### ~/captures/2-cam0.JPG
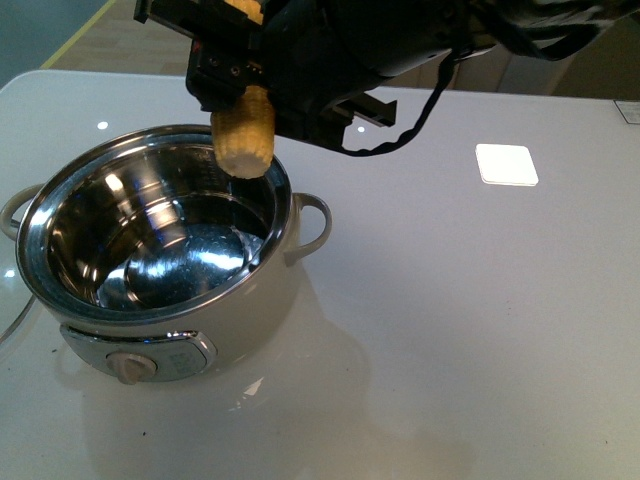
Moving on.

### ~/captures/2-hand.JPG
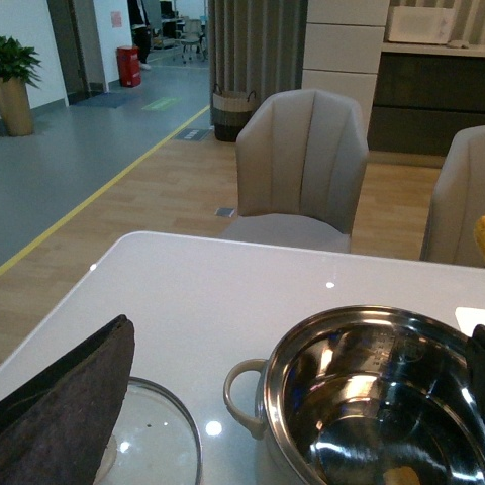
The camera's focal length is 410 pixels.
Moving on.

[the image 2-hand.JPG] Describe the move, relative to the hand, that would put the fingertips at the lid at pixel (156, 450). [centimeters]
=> Left 12.5 centimeters / down 34.5 centimeters / forward 19.5 centimeters.
